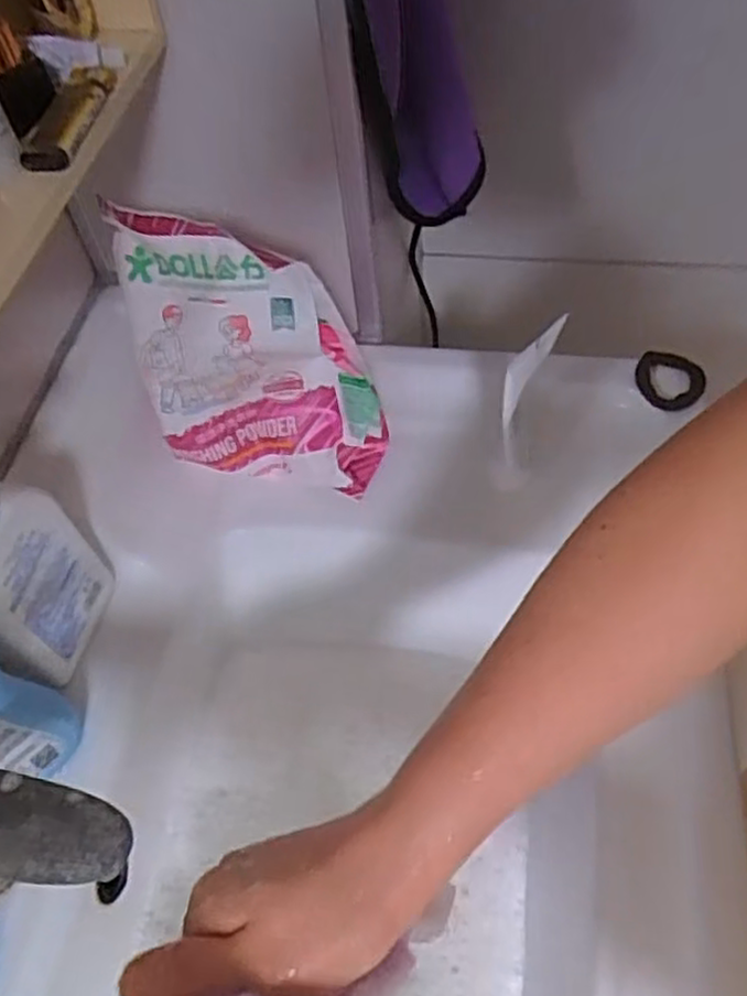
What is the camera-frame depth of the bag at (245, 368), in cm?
52.7
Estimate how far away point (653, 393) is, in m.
0.590
